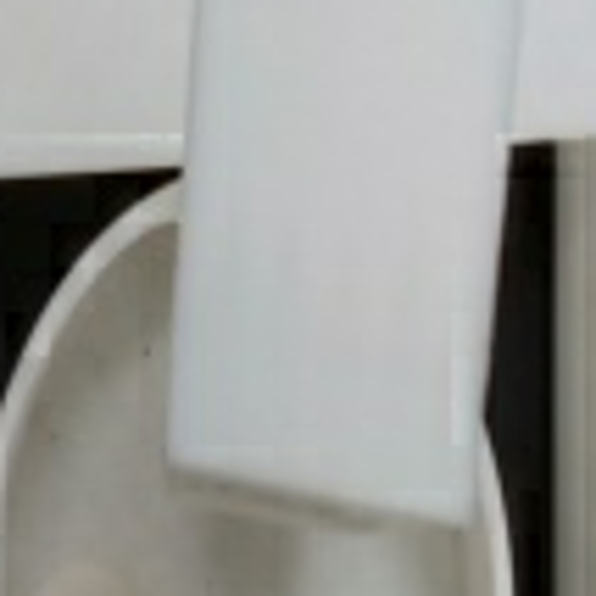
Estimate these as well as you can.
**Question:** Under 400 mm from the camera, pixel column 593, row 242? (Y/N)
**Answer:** Y.

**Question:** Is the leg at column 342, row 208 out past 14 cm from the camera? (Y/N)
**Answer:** N.

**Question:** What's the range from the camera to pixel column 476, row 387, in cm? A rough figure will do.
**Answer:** Pixel column 476, row 387 sits about 10 cm away.

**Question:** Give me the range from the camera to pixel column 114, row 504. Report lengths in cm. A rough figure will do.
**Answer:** About 18 cm from the camera.

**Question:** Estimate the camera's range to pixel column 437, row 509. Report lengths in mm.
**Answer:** It's about 100 mm away.

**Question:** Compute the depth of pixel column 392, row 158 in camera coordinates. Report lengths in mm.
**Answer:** 97 mm.

